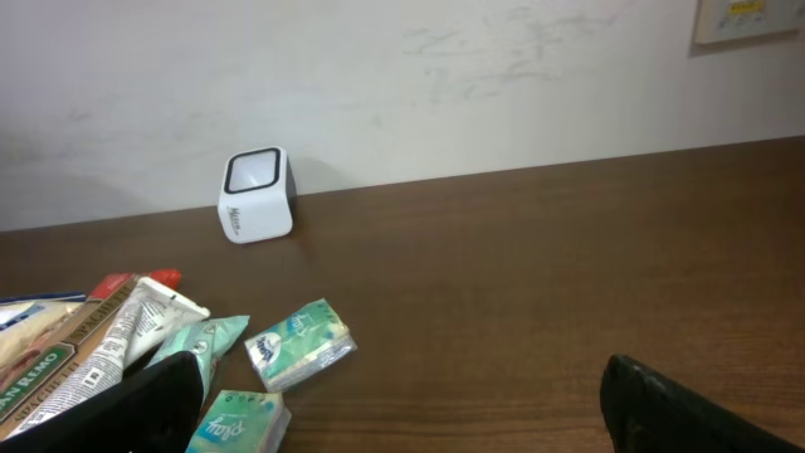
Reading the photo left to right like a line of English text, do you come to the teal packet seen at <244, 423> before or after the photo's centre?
before
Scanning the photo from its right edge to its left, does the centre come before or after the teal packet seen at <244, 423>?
before
